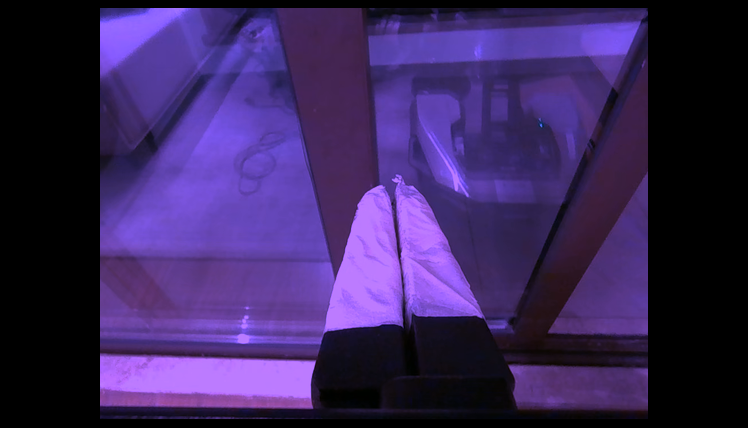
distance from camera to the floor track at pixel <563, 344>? 0.989 m
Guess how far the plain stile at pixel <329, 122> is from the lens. 0.399 m
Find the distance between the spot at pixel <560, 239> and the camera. 0.662 m
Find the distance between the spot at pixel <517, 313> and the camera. 0.886 m
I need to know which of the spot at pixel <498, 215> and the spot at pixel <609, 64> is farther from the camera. the spot at pixel <498, 215>
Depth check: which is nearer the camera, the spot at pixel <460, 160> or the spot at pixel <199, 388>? the spot at pixel <460, 160>
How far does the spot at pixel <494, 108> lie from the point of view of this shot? 0.483 m
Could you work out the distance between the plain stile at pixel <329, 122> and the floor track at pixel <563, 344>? 0.918 m
